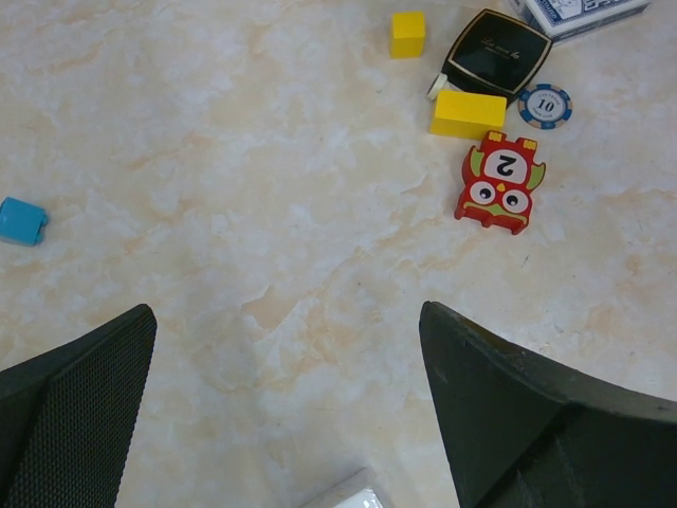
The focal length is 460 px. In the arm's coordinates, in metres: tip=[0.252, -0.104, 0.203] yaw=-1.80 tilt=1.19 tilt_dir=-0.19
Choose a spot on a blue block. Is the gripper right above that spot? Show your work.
Blue block: pixel (22, 219)
Spot straight below the gripper: (315, 364)
Error right in the picture: about -0.231 m
Error up in the picture: about 0.113 m
Picture right, in the arm's axes = (cos(yaw), sin(yaw)) = (cos(-1.80), sin(-1.80)) = (-0.227, -0.974)
Picture up, in the arm's axes = (-sin(yaw), cos(yaw)) = (0.974, -0.227)
Move = error right * picture right + error up * picture up = -0.231 * (-0.227, -0.974) + 0.113 * (0.974, -0.227) = (0.162, 0.199) m
Target = tip + move = (0.252, -0.104) + (0.162, 0.199) = (0.414, 0.095) m
Distance to move = sqrt(0.162^2 + 0.199^2) = 0.257 m
Lined up (within 0.02 m)? 0.257 >= 0.02, so no
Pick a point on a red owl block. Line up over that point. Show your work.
Red owl block: pixel (501, 171)
Spot straight below the gripper: (315, 364)
Error right in the picture: about 0.138 m
Error up in the picture: about 0.133 m
Picture right, in the arm's axes = (cos(yaw), sin(yaw)) = (cos(-1.80), sin(-1.80)) = (-0.227, -0.974)
Picture up, in the arm's axes = (-sin(yaw), cos(yaw)) = (0.974, -0.227)
Move = error right * picture right + error up * picture up = 0.138 * (-0.227, -0.974) + 0.133 * (0.974, -0.227) = (0.098, -0.165) m
Target = tip + move = (0.252, -0.104) + (0.098, -0.165) = (0.350, -0.269) m
Distance to move = sqrt(0.098^2 + (-0.165)^2) = 0.192 m
Already lined up (within 0.02 m)? 0.192 >= 0.02, so no
